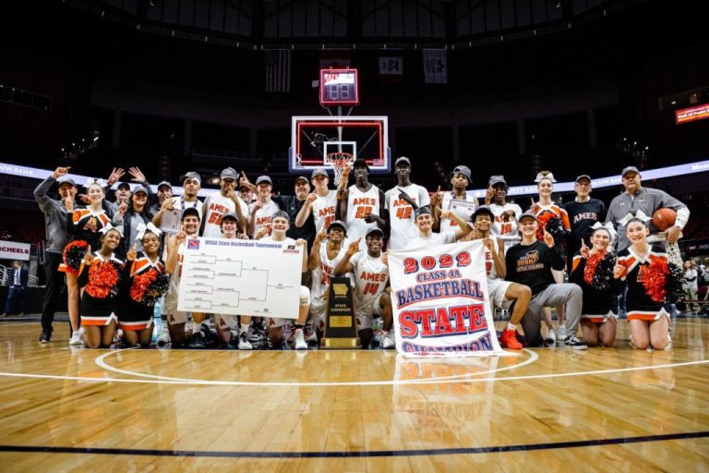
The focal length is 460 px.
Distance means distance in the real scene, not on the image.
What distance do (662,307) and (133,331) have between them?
19.5ft

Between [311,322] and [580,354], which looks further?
[311,322]

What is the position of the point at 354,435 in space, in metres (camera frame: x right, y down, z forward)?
(0.00, 0.85, 1.98)

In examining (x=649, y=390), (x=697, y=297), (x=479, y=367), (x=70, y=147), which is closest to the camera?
(x=649, y=390)

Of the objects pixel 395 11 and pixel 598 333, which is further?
pixel 395 11

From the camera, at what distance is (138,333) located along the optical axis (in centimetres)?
557

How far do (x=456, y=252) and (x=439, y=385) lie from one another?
2.31 metres

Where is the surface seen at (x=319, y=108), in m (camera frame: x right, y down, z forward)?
(-1.75, -6.45, 23.38)

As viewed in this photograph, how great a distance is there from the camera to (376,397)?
8.95 feet

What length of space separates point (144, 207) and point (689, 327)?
29.0 ft

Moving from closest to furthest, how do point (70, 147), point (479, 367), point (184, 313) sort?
point (479, 367), point (184, 313), point (70, 147)

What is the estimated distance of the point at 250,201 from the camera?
25.9ft

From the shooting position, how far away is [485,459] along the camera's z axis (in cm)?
168

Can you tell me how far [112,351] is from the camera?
4.99 m

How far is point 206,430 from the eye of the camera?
2053 millimetres

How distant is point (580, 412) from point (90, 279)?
5.12 meters

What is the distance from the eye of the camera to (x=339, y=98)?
16609mm

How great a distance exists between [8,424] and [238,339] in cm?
370

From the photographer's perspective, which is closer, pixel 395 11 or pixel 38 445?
pixel 38 445

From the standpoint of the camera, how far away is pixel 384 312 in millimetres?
5418

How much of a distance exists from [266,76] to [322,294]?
16546 millimetres

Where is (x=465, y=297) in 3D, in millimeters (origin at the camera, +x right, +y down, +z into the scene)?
(1213, 659, 5055)

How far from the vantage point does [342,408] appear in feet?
8.02
